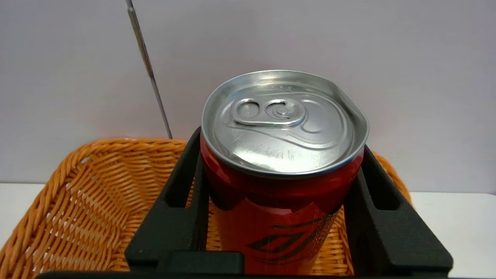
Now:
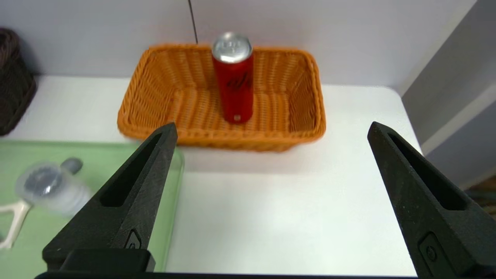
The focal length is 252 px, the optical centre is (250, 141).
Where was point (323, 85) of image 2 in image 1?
hidden
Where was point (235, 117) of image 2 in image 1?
out of view
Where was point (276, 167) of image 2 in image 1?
out of view
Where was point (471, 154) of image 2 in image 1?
out of view
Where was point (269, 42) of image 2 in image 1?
hidden
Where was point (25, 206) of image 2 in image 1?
out of view
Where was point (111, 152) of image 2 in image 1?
out of view
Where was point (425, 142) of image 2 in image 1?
out of view
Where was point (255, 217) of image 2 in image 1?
out of view
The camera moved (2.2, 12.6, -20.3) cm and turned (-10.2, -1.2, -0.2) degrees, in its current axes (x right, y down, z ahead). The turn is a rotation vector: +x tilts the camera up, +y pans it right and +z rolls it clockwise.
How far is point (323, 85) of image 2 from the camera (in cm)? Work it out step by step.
Match in image 1: hidden, so can't triangulate
Estimated depth ~ 52.0 cm
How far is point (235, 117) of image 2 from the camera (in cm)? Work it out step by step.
Match in image 1: out of view, so can't triangulate
Estimated depth ~ 41.8 cm
